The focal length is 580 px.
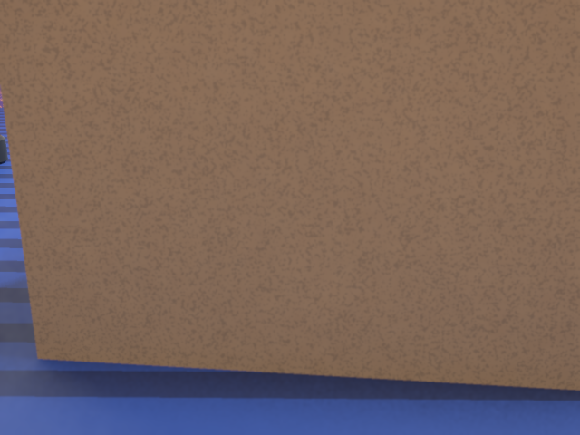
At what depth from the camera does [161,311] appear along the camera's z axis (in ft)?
0.886

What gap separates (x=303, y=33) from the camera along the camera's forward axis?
228mm

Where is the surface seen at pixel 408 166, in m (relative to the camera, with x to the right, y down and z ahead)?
(0.049, -0.021, 0.239)

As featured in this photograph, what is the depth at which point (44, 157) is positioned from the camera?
254 mm

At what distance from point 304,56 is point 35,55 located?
0.113m

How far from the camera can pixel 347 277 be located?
0.256m

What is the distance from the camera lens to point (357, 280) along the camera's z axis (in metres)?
0.256

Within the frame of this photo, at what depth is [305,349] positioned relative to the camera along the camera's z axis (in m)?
0.268

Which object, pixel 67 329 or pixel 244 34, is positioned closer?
pixel 244 34

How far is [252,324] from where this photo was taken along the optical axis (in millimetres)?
267

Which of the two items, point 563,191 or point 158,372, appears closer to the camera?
point 563,191

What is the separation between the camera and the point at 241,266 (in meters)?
0.259

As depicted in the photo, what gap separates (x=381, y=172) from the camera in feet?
0.791

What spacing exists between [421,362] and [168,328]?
0.119m

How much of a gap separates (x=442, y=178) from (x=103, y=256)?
0.155 metres

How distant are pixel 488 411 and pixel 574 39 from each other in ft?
0.506

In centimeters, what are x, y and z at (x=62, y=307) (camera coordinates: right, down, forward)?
(-10.9, 4.3, 27.5)

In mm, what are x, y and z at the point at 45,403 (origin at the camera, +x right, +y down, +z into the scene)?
(-106, 80, 249)

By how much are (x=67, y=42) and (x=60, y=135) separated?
4.0 cm

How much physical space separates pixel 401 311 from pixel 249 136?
10.2 cm
